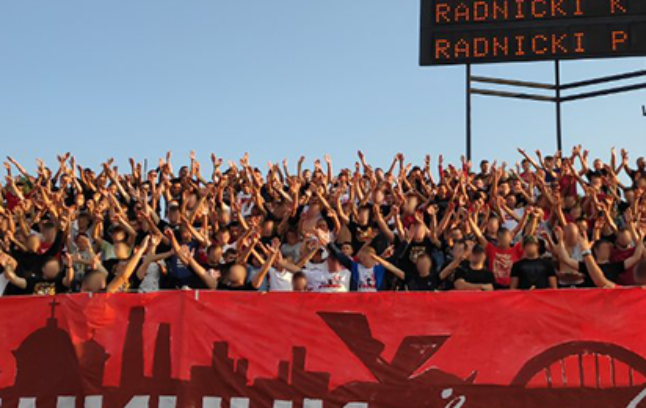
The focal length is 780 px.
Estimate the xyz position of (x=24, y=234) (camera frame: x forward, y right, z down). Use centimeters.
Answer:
(1204, -430, 45)

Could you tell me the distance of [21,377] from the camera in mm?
7120

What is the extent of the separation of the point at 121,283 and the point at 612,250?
5.71 meters

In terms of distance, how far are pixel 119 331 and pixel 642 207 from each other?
8076mm

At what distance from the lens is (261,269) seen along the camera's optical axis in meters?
9.95

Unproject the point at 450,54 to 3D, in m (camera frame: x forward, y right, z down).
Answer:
(19.98, 3.32, -3.87)

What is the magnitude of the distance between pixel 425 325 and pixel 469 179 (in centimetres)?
949

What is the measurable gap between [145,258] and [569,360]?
6.08 meters

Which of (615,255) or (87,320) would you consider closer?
(87,320)

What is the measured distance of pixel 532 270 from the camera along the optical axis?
28.5ft

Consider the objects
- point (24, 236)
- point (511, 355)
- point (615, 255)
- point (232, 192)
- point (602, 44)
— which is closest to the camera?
point (511, 355)

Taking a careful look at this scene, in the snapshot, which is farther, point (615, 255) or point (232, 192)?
point (232, 192)

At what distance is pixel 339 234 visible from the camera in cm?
1078

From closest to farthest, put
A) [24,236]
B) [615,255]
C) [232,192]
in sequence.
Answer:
[615,255], [24,236], [232,192]

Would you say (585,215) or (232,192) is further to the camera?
(232,192)

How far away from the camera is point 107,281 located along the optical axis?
966 cm

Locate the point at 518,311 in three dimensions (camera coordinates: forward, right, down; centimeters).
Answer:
(643, 165, 91)

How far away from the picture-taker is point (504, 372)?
628 centimetres

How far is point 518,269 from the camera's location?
884 centimetres

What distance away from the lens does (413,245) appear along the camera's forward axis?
10226 millimetres

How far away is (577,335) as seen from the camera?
6.27m

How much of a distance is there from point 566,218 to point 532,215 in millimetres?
1893

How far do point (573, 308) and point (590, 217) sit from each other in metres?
6.25
